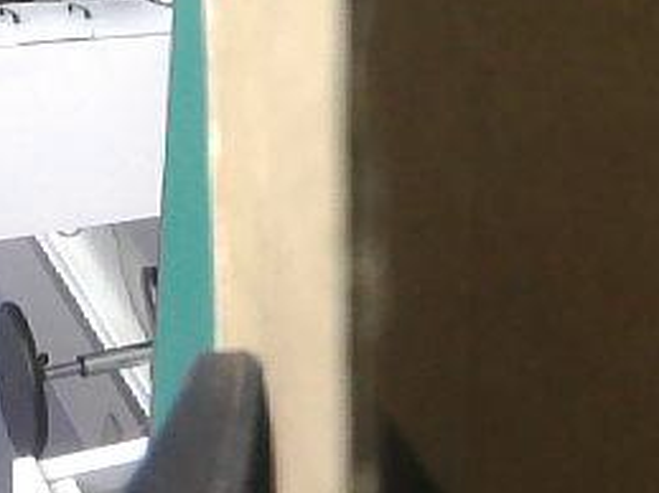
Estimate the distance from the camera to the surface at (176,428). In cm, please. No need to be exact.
10 centimetres.
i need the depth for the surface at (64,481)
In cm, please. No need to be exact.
245 centimetres.
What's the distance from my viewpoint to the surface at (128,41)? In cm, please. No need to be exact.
285 centimetres.
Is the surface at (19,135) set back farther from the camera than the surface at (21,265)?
No.
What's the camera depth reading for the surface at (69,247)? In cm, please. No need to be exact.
404 centimetres.
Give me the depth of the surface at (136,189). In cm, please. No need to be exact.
303 centimetres.
